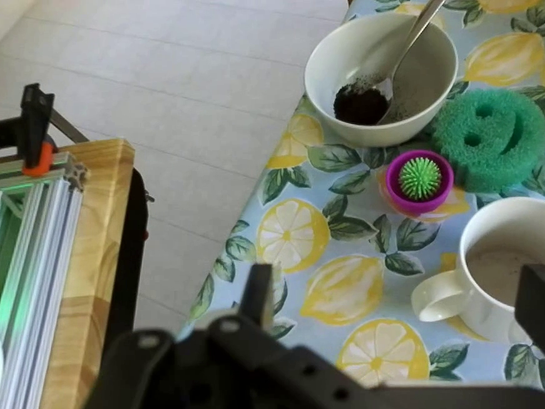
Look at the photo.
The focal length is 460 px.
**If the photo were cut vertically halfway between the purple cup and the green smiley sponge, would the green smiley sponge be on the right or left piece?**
right

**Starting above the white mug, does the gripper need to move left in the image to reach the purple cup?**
yes

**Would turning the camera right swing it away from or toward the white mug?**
toward

